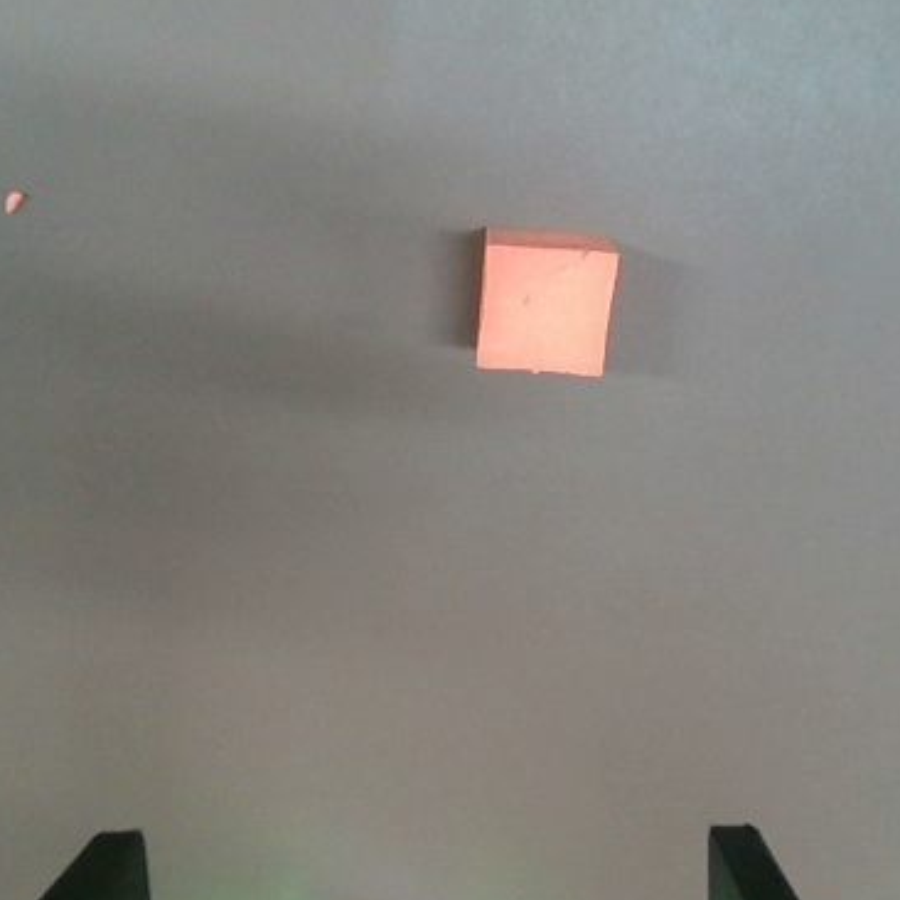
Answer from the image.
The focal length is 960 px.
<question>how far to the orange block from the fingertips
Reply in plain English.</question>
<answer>From the fingertips, the distance to the orange block comes to 12.8 in.</answer>
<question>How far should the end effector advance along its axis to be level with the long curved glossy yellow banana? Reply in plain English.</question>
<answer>The camera can't see the long curved glossy yellow banana from here.</answer>
